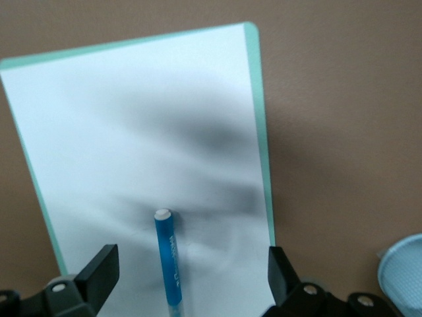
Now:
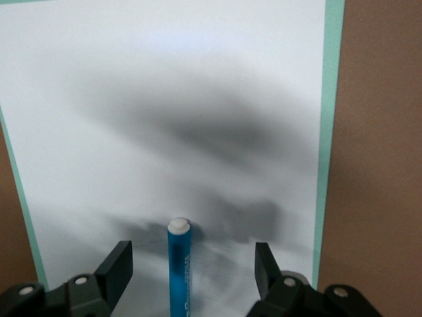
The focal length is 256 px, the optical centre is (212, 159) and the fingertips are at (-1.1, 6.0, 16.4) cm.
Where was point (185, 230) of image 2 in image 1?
[167, 217]
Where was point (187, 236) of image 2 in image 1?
[170, 220]
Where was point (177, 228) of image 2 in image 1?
[160, 215]
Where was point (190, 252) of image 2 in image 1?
[174, 233]
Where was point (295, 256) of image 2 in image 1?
[253, 226]
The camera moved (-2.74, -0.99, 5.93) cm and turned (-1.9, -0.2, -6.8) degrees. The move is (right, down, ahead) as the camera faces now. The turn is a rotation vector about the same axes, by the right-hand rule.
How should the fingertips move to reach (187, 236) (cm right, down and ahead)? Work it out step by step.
Same point in image 1: (170, 220)
Lens distortion: small
With the camera's turn undone = (170, 220) rotated by (1.9, 0.2, 6.8) degrees = (165, 206)
Parallax in y = 206 - 236 = -30 px
Pixels from centre = 206 - 159 = 47 px
Depth = (focal length * move down - pixels from centre * move ahead) / parallax = (256 * (-0.99) - 47 * 5.93) / (-30) = (-253.44 - 278.71) / (-30) = -532.15 / (-30) = 17.7 cm
Right of the camera = (x - centre x) * depth / focal length = (187 - 212) * 17.7 / 256 = -1.7 cm
Down from the camera = (y - centre y) * depth / focal length = (236 - 159) * 17.7 / 256 = 5.3 cm
From the fingertips = (right, down, depth) - fingertips = (-1.7, 5.3, 17.7) - (-1.1, 6.0, 16.4) = (-0.6, -0.7, 1.3) cm
Between the fingers? maybe
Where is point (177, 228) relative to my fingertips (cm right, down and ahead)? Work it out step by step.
Same point in image 1: (160, 215)
Lens distortion: small
With the camera's turn undone = (160, 215) rotated by (1.9, 0.2, 6.8) degrees = (156, 200)
Parallax in y = 200 - 228 = -28 px
Pixels from centre = 200 - 159 = 41 px
Depth = (focal length * move down - pixels from centre * move ahead) / parallax = (256 * (-0.99) - 41 * 5.93) / (-28) = (-253.44 - 243.13) / (-28) = -496.57 / (-28) = 17.7 cm
Right of the camera = (x - centre x) * depth / focal length = (177 - 212) * 17.7 / 256 = -2.4 cm
Down from the camera = (y - centre y) * depth / focal length = (228 - 159) * 17.7 / 256 = 4.8 cm
From the fingertips = (right, down, depth) - fingertips = (-2.4, 4.8, 17.7) - (-1.1, 6.0, 16.4) = (-1.3, -1.2, 1.3) cm
Between the fingers? maybe
